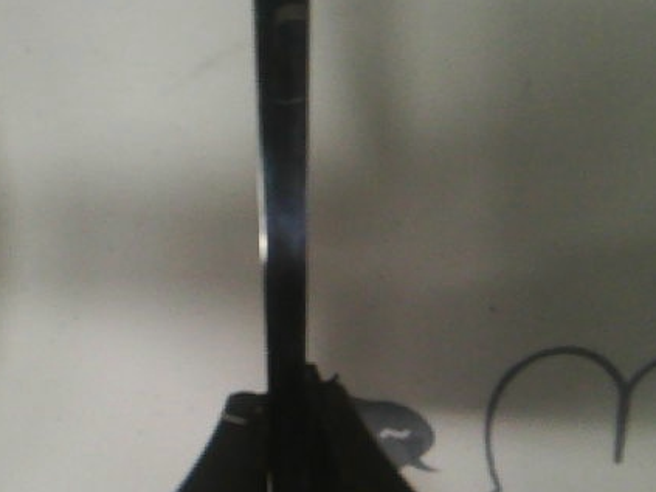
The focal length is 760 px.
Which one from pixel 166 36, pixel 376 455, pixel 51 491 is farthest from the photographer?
pixel 51 491

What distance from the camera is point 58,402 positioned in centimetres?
15.6

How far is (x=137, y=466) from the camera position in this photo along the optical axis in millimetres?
160

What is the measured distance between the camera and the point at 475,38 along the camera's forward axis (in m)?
0.13

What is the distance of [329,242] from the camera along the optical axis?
0.14 metres

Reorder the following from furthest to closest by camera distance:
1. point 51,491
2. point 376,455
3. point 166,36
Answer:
point 51,491 > point 166,36 > point 376,455

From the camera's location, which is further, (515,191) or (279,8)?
(515,191)

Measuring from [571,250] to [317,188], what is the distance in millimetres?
47

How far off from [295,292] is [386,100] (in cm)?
4.0

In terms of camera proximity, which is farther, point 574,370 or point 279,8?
point 574,370

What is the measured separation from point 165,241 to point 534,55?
74mm

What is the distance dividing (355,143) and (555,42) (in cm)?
3.7

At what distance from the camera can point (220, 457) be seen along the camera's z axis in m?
0.09

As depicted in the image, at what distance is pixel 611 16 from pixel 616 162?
0.080ft

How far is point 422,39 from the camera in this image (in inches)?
5.22

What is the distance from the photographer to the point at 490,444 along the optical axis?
0.15m

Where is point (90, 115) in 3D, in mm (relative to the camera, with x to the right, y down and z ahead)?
(-44, -24, 139)

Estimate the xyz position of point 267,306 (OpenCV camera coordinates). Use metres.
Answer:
(-0.009, 0.009, 0.119)

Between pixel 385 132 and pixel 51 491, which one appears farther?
pixel 51 491

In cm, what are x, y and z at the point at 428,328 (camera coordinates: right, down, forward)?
(1.9, 1.6, 14.7)

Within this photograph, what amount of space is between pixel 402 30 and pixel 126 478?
0.11m

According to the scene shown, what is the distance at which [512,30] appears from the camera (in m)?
0.13

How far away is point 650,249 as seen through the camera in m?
0.14
